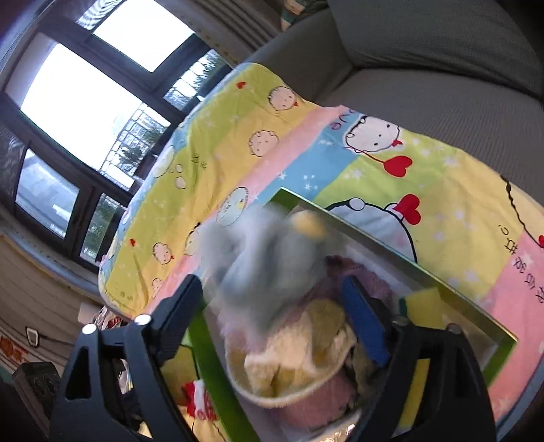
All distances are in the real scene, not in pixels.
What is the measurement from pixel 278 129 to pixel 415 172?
36.2cm

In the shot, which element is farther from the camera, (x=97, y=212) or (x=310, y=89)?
(x=97, y=212)

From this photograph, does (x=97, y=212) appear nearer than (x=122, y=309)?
No

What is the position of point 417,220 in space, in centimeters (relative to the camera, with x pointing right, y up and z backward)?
(15.2, 0.3, -18.3)

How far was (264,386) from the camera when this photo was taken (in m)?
0.137

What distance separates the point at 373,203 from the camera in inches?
9.12

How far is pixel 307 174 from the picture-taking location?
1.123 ft

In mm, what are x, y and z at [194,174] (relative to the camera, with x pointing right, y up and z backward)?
(-210, 129, -518)

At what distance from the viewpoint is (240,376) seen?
15.1 cm

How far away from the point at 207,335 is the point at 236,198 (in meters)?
0.309

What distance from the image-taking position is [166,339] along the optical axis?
64 mm

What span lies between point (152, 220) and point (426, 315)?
0.640 m

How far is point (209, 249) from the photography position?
13.6 cm

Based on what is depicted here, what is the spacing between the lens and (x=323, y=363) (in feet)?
0.397

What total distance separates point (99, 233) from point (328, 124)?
5.004 feet

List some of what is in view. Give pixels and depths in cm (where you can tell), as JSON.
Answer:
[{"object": "yellow snout", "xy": [309, 224]}, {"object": "striped cartoon blanket", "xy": [340, 153], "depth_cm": 31.5}]

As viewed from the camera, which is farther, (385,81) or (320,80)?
(320,80)

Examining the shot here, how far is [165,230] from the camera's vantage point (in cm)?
55.3
